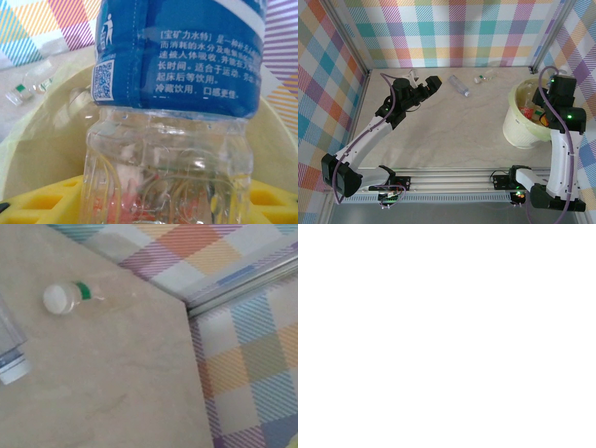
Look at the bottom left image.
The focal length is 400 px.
Query: Find the depth of point [25, 337].
Result: about 0.436 m
Query: Between the small white-capped bottle near [76, 296] and point [35, 269], what's the distance?
Result: about 0.077 m
Query: Which lies at the greater depth: point [125, 298] or the small white-capped bottle near [76, 296]?
Result: point [125, 298]
Query: how far is it point [25, 337] to point [66, 377]
Result: about 0.109 m
Query: I'd like the distance from the camera to point [66, 377].
Result: about 0.529 m
Query: Point [172, 403] or point [35, 269]: which one is nearer the camera?
Result: point [35, 269]
Query: Could you check if point [30, 393] is closer to the camera than 1 m? Reply YES or NO.
Result: YES
